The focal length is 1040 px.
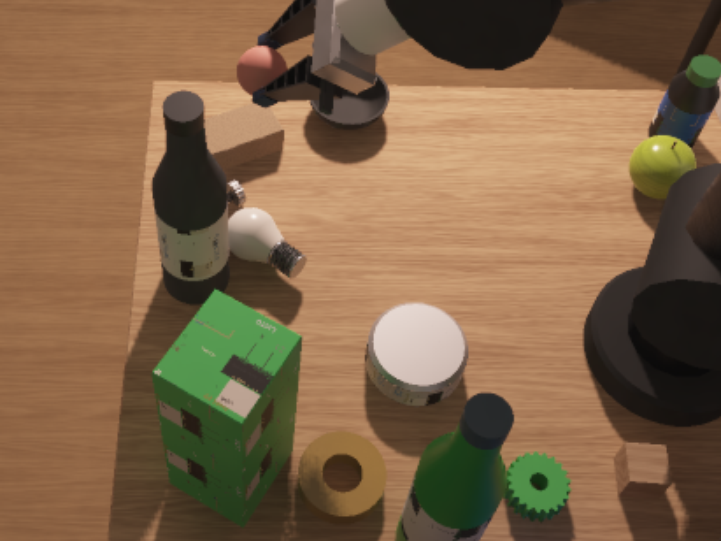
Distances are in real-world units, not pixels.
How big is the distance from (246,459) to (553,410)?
30.4 cm

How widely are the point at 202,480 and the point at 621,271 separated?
1.447 feet

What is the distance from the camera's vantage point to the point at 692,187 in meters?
0.82

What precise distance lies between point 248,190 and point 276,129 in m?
0.07

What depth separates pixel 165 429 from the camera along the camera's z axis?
737mm

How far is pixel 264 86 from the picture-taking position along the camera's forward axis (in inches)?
32.82

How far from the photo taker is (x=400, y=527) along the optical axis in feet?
2.60

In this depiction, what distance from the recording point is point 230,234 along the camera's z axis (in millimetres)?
920

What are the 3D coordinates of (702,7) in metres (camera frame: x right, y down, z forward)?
(0.701, -0.539, 2.146)

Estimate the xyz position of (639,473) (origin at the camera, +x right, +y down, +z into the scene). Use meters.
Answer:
(0.218, 0.158, 0.837)

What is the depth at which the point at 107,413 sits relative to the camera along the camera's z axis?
1.55 m

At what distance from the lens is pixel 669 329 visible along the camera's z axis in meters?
0.81

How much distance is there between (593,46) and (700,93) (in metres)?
1.10

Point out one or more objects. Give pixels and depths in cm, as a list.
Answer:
- bottle [455,489]: 68.0 cm
- gear [544,478]: 84.5 cm
- ball [258,67]: 83.7 cm

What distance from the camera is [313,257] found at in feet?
3.14
